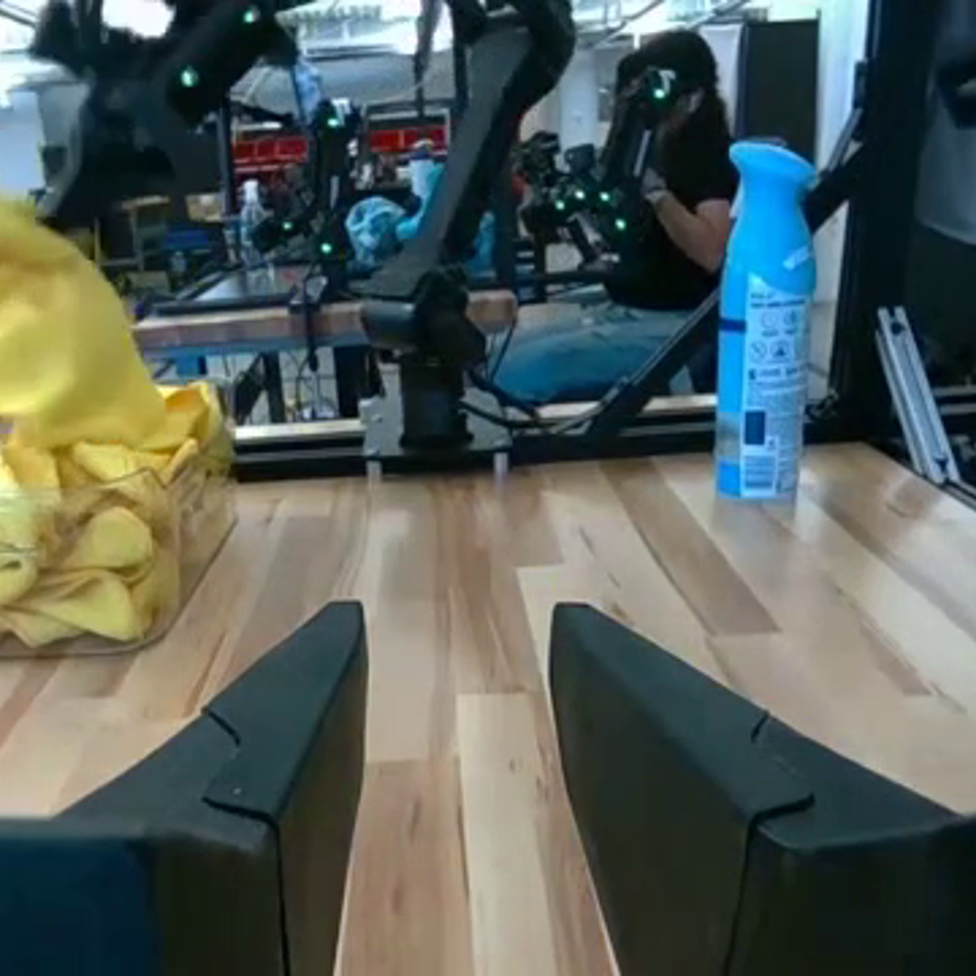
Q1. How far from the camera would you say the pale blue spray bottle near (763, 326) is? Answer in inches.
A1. roughly 22.8in

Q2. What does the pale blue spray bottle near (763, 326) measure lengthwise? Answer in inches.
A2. roughly 9.5in

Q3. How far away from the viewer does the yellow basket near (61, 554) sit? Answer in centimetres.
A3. roughly 49.2cm

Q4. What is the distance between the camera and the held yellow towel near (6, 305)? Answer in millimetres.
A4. roughly 478mm

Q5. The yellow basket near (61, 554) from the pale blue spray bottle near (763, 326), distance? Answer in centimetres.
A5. roughly 46.4cm

